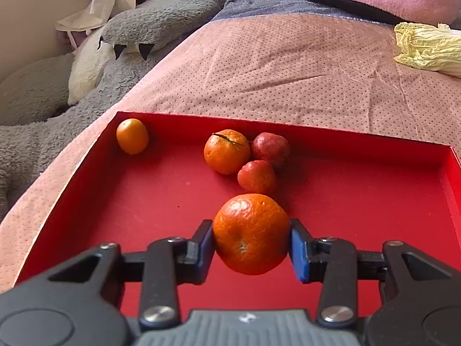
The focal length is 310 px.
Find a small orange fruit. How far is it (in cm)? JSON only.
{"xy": [252, 226], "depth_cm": 12.9}
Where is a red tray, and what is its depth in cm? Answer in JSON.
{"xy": [366, 189], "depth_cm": 25.4}
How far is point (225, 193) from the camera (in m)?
0.25
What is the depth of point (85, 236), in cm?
21.3
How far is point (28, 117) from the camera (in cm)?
70.8
